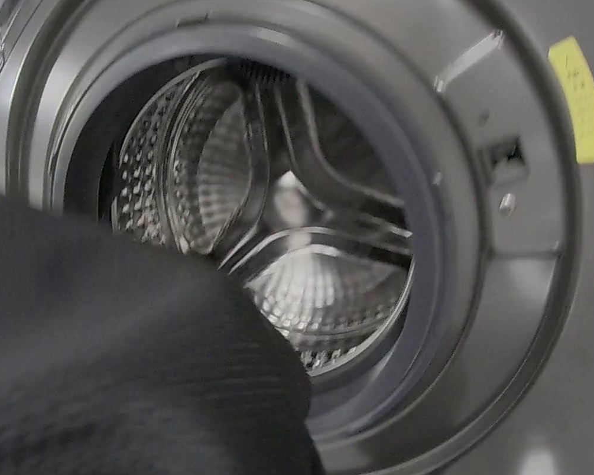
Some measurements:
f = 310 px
how far is the steel drum seen at (281, 217) from the surface at (351, 295) in real life
Give it in mm. Answer: 169
The steel drum seen at (281, 217) is how far from the camera (mm)? Answer: 494
camera to the surface at (242, 195) longer than camera to the surface at (55, 64)? Answer: Yep.
Roughly how far is the surface at (55, 64) from the surface at (242, 195) in the actual scene (mm)? Answer: 341
Tell me how far into the scene the surface at (304, 249) sits, measured from the camera. Give it in mm. Answer: 503
nearer the camera? the surface at (51, 85) or the surface at (351, 295) Answer: surface at (51, 85)
How far into the scene is the surface at (438, 165), counting from the camera (mm)? Answer: 152
Is the surface at (396, 139) at less than 270 millimetres from the camera? Answer: Yep.
